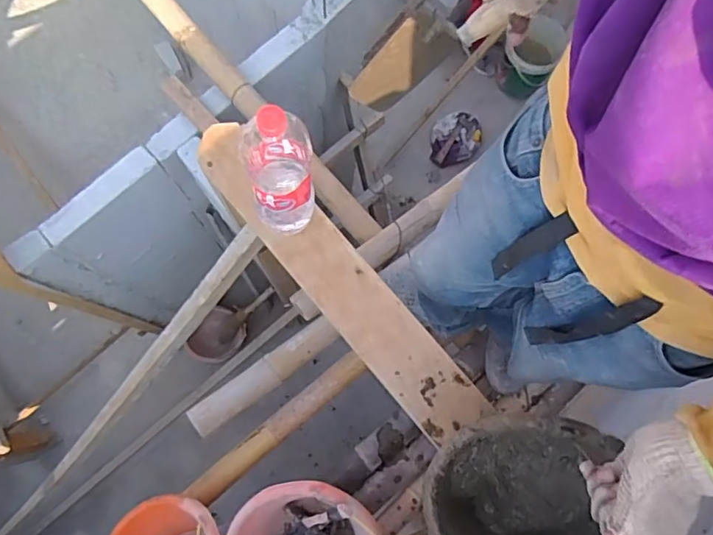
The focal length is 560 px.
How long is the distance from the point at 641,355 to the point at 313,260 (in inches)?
19.02

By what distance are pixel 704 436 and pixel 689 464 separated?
0.086ft

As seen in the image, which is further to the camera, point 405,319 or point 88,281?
point 88,281

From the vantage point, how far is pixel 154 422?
250.2cm

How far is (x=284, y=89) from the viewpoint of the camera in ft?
5.479

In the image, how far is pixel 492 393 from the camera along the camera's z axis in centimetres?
126.0

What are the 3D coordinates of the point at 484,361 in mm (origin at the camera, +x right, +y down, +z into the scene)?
(287, 212, 1271)

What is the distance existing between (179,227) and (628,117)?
178.3cm

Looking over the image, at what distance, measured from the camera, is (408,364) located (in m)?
0.855

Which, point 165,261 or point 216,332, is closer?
point 165,261

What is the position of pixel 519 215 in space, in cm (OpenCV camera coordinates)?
(17.2, -5.5, 60.3)

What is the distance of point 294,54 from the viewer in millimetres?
1527

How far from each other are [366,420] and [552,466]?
2106 mm

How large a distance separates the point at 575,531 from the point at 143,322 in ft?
6.307

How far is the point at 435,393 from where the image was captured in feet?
2.785

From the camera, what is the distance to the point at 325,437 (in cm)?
272.4

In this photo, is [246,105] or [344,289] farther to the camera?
[246,105]

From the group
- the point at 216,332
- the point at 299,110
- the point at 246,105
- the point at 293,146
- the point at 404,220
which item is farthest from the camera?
the point at 216,332

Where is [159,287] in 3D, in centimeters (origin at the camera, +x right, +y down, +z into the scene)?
(-72.9, 7.4, 205.1)

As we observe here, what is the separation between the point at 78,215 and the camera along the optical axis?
56.24 inches

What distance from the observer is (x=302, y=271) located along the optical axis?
2.924 ft

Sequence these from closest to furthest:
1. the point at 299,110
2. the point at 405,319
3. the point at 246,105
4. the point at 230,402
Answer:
the point at 405,319 → the point at 230,402 → the point at 246,105 → the point at 299,110

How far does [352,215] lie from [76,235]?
2.368 feet
